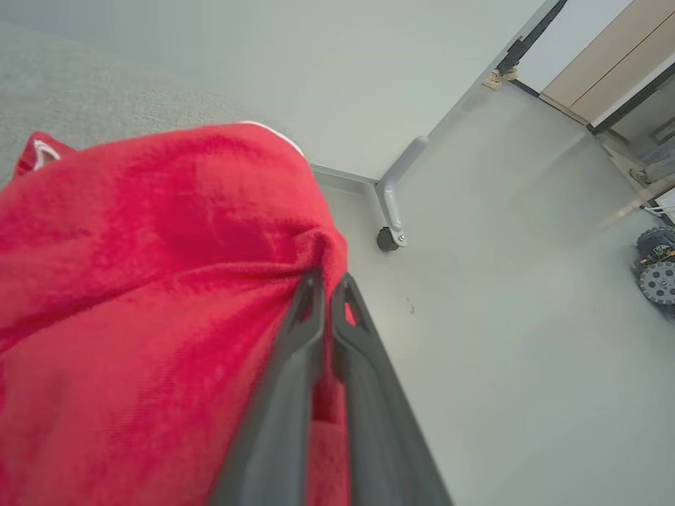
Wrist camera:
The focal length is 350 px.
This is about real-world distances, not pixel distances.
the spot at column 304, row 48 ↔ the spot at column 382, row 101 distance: 0.207 m
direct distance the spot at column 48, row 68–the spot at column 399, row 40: 0.563 m
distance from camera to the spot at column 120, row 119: 0.264 m
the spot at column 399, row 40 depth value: 0.632 m
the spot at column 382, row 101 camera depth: 0.732 m
